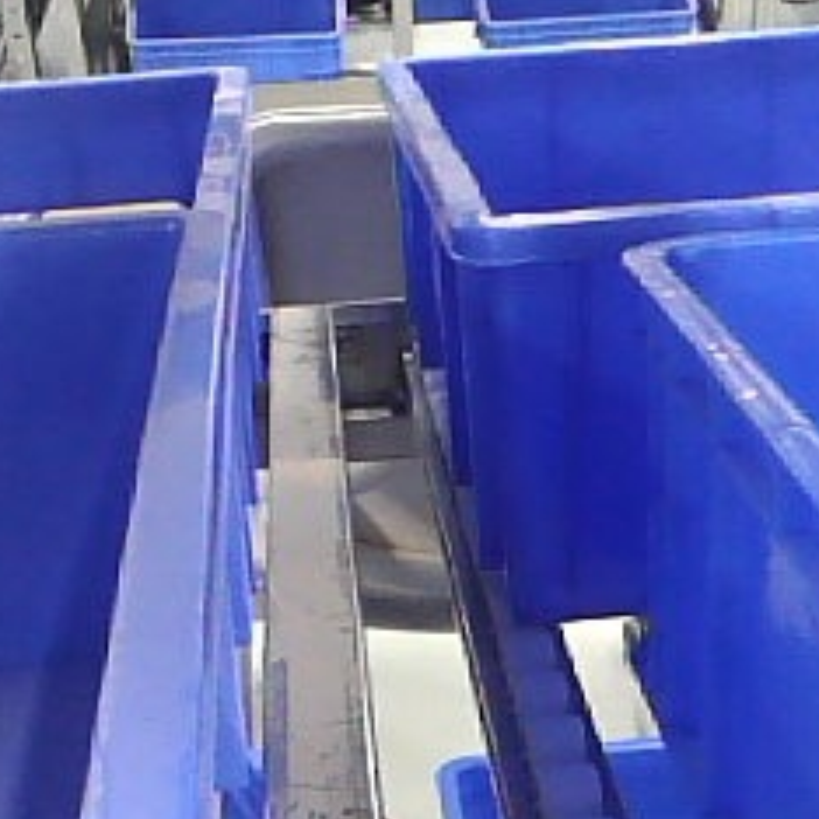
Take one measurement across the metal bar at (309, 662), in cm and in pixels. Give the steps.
Real size ≈ 4.0 cm
Edges: (267, 663), (365, 662)
Size in pixels = sqrt((365 - 267)^2 + (663 - 662)^2) = 98 px
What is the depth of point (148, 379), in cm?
64.0
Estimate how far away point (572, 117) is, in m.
1.002
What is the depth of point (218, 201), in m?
0.669
